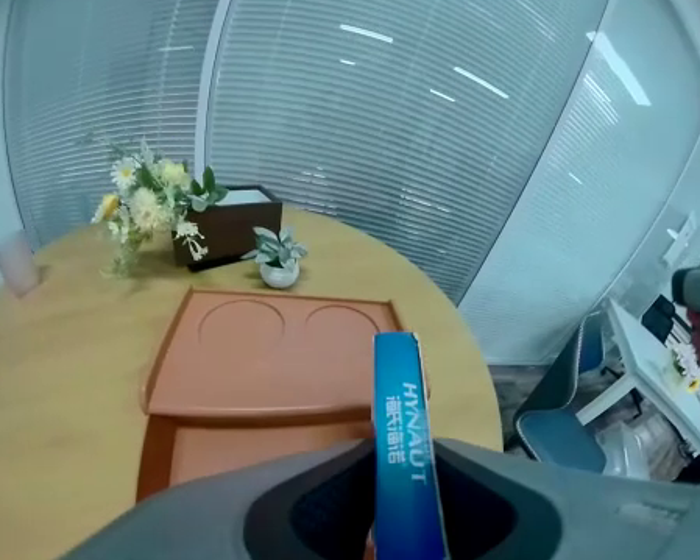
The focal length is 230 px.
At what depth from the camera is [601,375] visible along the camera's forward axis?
1.45m

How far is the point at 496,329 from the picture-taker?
3.881 feet

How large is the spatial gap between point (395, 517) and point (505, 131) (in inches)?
39.00

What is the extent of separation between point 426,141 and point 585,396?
7.769 ft

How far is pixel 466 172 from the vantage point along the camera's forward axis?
74.5 centimetres

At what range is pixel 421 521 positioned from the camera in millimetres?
59

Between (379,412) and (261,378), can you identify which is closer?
(379,412)

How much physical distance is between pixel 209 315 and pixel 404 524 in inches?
9.63

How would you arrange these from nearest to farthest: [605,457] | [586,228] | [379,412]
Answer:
[379,412], [605,457], [586,228]

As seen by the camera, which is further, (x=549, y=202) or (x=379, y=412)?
(x=549, y=202)

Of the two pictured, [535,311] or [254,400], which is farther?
[535,311]

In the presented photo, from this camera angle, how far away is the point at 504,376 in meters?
1.33

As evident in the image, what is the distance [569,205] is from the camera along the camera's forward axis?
0.76 meters

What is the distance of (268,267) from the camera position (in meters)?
0.38

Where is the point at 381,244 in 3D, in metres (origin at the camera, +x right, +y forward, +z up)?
(0.086, 0.674, 0.104)

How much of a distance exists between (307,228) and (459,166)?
0.55 m

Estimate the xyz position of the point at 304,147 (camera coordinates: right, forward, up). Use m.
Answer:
(-0.148, 0.713, 0.407)

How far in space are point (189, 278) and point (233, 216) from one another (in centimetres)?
12.8

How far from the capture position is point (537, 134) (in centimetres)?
64.0

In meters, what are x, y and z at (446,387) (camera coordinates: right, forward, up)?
(0.134, 0.290, -0.152)

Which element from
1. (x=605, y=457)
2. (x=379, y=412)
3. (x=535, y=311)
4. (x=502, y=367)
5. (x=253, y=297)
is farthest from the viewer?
(x=502, y=367)

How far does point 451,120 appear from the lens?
657 mm

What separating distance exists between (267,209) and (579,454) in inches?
46.14
